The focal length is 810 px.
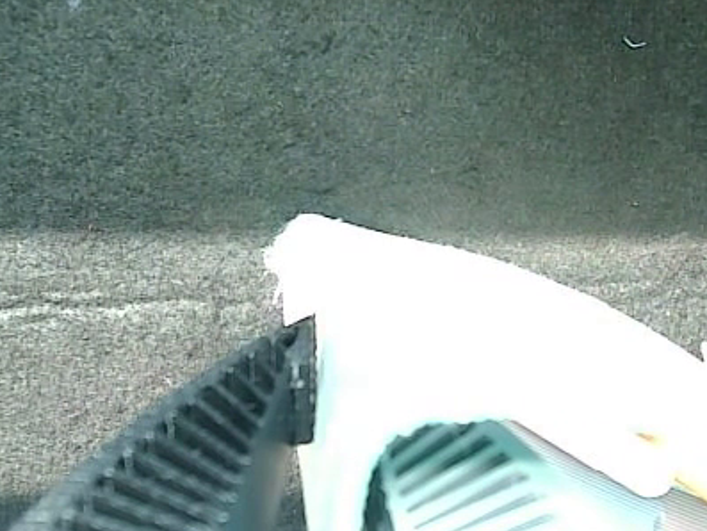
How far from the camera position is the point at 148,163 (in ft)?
0.737

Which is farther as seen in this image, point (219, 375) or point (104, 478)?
point (219, 375)

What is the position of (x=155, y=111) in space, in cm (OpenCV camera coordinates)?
(-5.4, -4.2, 22.1)

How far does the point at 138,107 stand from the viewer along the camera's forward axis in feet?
0.724

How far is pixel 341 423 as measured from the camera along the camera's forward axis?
12.2 cm

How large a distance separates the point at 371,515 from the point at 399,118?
0.142 m

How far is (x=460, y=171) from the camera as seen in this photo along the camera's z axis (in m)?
0.232

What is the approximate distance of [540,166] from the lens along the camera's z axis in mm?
233

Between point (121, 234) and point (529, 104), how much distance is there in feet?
0.398

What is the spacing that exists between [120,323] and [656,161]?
16.3 centimetres

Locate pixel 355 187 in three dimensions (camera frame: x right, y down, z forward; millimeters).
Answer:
(0, -22, 231)

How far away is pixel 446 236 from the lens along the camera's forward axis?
0.236 metres

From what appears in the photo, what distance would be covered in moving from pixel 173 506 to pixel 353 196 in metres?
0.148

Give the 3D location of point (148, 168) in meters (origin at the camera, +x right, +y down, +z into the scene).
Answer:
(-0.057, -0.027, 0.225)

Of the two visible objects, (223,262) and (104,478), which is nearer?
(104,478)

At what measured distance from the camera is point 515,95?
0.228 meters

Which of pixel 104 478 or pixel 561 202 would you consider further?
pixel 561 202

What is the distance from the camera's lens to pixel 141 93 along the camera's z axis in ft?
0.721

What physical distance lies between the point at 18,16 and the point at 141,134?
43mm

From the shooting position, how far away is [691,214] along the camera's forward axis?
0.788ft

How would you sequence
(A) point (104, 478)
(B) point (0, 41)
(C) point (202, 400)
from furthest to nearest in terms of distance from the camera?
(B) point (0, 41) → (C) point (202, 400) → (A) point (104, 478)

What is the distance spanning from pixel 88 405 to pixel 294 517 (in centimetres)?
7.0

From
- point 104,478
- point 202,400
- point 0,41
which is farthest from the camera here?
point 0,41
